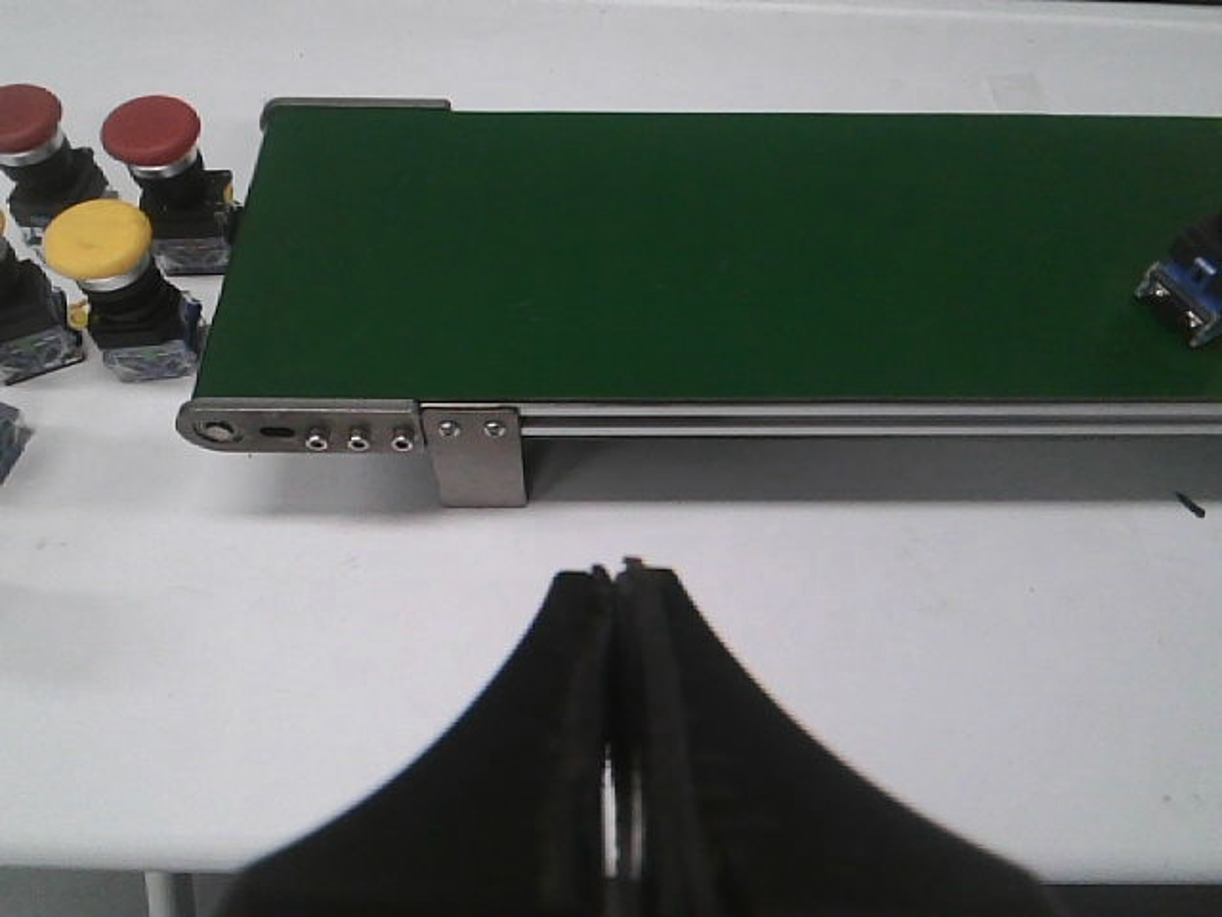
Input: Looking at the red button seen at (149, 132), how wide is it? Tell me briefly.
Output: About 3.7 cm across.
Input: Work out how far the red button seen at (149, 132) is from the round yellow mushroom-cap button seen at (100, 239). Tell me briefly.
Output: 5.8 cm
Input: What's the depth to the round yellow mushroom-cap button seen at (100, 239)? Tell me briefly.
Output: 34.6 cm.
